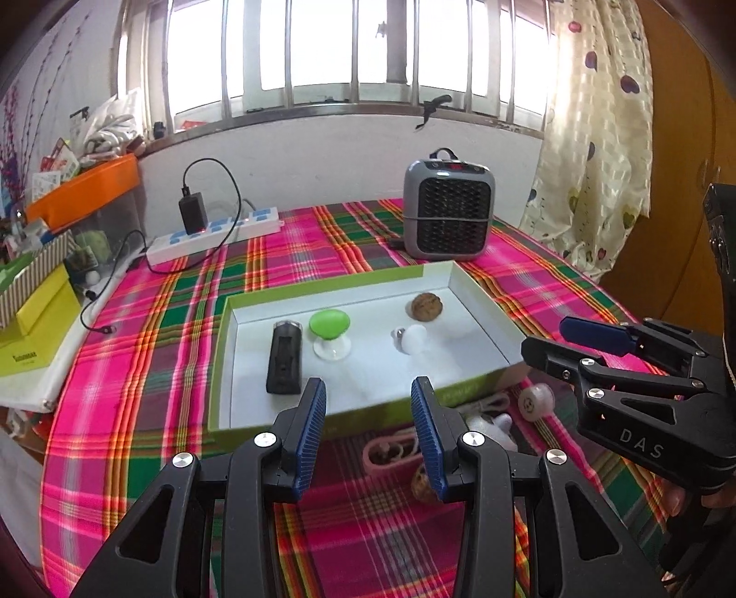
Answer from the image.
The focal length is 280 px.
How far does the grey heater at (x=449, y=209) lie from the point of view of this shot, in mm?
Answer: about 314 mm
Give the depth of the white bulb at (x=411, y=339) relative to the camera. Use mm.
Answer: about 228 mm
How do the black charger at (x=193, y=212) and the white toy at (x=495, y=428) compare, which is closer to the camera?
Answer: the white toy
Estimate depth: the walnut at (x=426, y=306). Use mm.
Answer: about 258 mm
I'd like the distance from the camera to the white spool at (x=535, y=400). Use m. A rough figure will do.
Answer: about 0.17 m
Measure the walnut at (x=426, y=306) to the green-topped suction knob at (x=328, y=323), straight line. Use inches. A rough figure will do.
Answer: about 4 in
